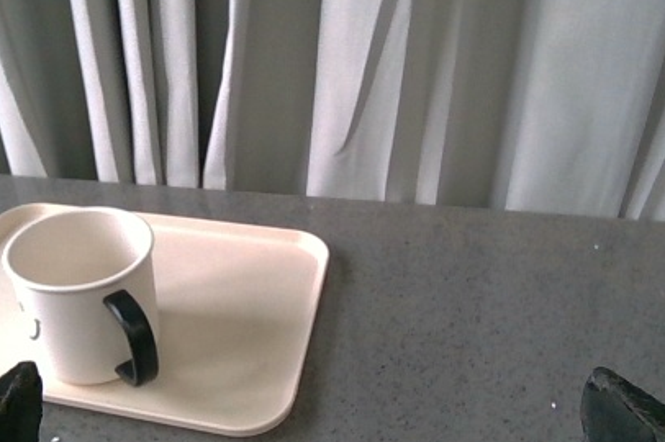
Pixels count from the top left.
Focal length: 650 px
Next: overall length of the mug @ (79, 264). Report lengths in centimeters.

11.8

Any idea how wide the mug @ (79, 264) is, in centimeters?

8.3

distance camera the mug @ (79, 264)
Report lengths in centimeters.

45.8

